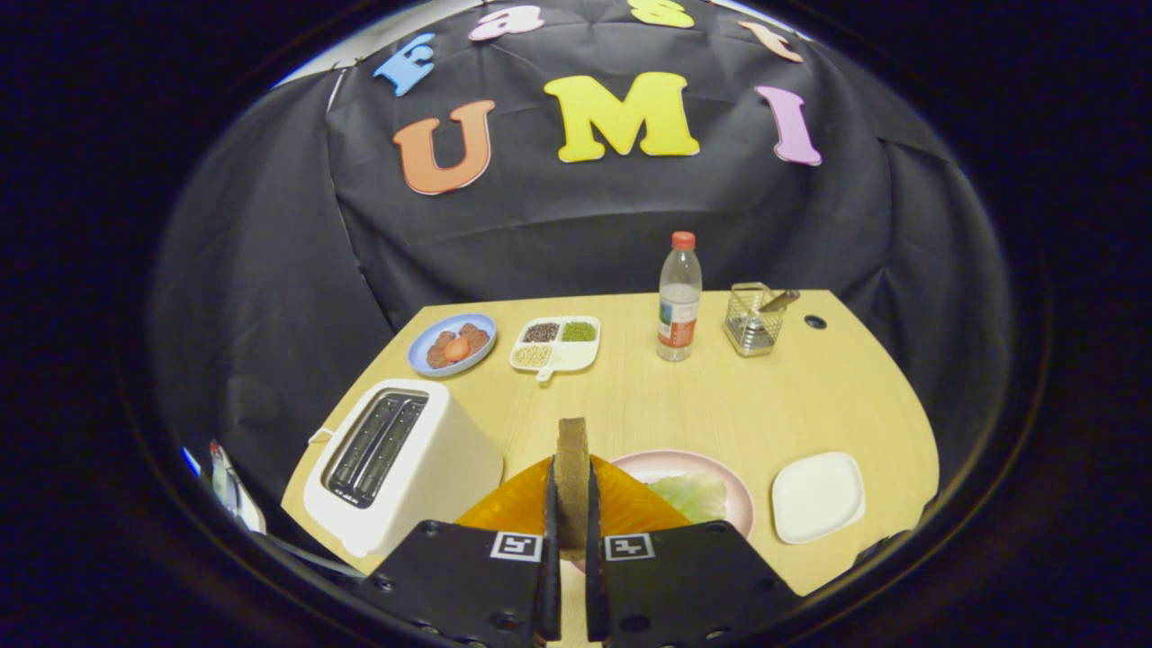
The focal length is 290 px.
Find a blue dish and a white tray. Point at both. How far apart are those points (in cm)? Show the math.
Blue dish: at (450, 325), depth ≈ 64.2 cm
White tray: at (573, 354), depth ≈ 50.6 cm
Difference in the image plane ≈ 30.7 cm
Depth difference = 64.2 - 50.6 = 13.6 cm
Distance = √(difference in the image plane² + depth difference²) = √(30.7² + 13.6²) = 33.6 cm
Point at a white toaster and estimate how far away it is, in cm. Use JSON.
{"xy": [409, 464], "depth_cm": 16.8}
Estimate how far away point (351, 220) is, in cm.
66.2
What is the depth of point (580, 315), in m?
0.655
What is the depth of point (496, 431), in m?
0.397
